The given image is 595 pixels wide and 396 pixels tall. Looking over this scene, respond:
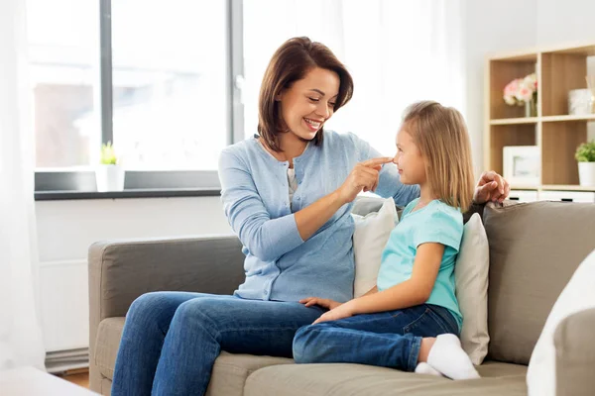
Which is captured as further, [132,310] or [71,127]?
[71,127]

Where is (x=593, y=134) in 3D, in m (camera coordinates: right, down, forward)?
(1.54, -0.33, 4.25)

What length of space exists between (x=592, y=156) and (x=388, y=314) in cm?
251

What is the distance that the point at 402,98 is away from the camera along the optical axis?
4125 millimetres

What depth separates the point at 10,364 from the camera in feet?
9.99

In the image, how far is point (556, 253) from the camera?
1823 millimetres

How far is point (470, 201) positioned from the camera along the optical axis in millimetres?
1935

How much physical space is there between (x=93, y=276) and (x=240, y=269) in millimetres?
434

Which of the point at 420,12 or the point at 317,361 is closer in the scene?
the point at 317,361

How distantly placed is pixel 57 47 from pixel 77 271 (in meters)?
1.00

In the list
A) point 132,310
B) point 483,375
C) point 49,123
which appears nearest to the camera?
point 483,375

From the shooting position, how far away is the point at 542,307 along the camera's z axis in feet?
5.88

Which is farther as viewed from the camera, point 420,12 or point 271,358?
point 420,12

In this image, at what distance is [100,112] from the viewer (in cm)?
359

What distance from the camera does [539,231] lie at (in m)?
1.88

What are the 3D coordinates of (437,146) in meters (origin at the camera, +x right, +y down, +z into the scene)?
(0.33, -0.12, 1.92)

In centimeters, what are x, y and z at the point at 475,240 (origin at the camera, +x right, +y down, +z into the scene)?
(41, 10, 187)

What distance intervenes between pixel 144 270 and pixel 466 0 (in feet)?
9.30

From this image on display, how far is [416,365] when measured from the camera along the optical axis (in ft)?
5.44

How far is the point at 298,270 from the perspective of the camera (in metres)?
2.04

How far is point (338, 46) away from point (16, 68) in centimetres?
147

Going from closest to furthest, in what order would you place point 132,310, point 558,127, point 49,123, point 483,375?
point 483,375
point 132,310
point 49,123
point 558,127

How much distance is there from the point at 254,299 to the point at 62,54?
6.50 feet
